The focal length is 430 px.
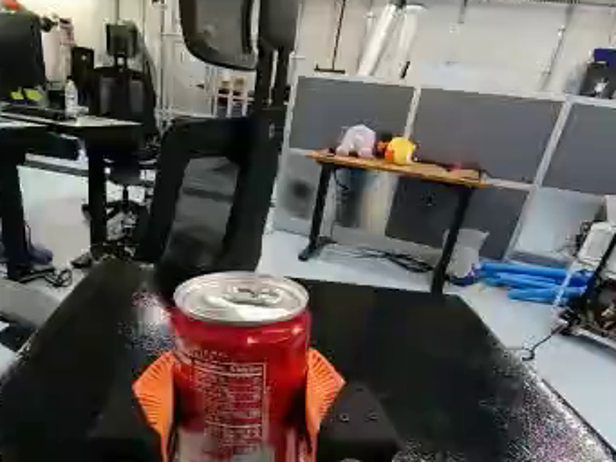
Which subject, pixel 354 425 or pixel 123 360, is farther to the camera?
pixel 123 360

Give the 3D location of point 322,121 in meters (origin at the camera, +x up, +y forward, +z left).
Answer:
(0.761, 3.293, -0.084)

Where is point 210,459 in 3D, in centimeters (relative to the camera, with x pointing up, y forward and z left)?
(-9.3, 16.2, 3.9)

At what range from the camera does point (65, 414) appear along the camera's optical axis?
0.260 m

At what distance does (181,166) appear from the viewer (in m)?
0.645

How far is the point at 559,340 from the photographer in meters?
2.571

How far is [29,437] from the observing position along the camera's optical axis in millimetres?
232

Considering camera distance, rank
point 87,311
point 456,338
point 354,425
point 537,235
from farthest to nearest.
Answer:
point 537,235, point 456,338, point 87,311, point 354,425

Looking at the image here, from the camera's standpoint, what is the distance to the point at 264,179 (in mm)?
765

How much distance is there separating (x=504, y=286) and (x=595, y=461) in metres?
3.090

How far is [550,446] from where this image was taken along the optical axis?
1.076ft

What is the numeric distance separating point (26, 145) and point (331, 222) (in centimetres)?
231.8

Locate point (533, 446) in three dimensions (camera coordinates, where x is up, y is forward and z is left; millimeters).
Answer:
(-159, 325, -164)

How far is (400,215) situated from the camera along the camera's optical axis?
3390 millimetres

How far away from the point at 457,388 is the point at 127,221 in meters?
2.710

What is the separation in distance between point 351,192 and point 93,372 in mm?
3220

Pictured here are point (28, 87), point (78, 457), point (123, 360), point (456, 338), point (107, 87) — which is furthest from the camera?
point (107, 87)

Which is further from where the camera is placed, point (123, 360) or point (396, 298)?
point (396, 298)

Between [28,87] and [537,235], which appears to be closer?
[28,87]

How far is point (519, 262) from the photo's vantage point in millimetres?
3264

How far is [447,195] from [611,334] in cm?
127.2

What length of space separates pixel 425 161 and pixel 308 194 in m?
0.909

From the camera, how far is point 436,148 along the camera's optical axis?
10.315 ft
